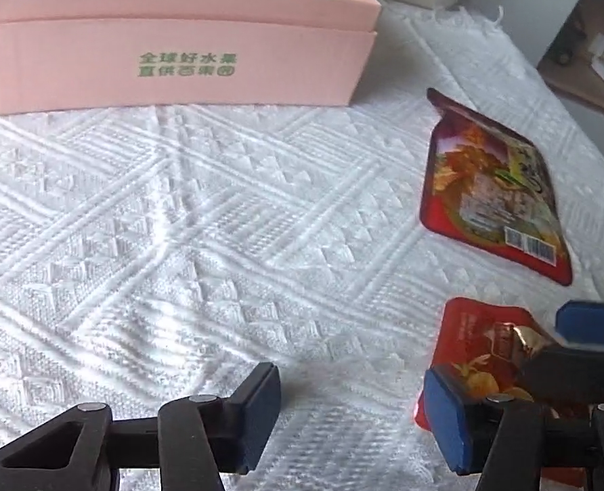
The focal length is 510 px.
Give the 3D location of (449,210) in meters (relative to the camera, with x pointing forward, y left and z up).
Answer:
(0.243, -0.073, 0.017)

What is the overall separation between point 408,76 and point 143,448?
1.055ft

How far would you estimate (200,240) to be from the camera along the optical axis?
0.199 metres

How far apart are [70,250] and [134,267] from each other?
2.7 cm

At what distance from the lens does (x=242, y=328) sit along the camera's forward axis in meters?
0.180

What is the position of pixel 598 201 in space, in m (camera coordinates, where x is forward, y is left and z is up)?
(0.319, -0.211, 0.033)

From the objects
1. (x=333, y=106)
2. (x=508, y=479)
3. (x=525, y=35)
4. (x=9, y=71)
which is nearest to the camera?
(x=508, y=479)

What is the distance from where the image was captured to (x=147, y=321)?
0.171 meters

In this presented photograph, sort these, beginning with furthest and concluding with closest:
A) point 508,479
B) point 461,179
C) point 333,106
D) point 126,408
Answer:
1. point 333,106
2. point 461,179
3. point 126,408
4. point 508,479

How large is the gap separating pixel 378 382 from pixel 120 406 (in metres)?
0.092

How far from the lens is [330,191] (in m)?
0.240

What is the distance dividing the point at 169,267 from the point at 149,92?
0.331 feet

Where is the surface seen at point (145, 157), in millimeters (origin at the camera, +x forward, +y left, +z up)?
(221, 71, 40)

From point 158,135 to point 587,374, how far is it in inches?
8.22

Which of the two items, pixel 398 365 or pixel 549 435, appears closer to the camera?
pixel 549 435

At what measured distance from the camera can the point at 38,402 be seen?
5.51 inches

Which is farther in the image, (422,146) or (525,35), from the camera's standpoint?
(525,35)

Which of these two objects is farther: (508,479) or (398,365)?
(398,365)

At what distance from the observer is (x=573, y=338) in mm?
212

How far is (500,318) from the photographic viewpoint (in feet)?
0.651

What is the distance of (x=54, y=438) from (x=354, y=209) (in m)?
0.178

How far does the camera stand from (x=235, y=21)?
0.730ft

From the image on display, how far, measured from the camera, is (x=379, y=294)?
208 millimetres
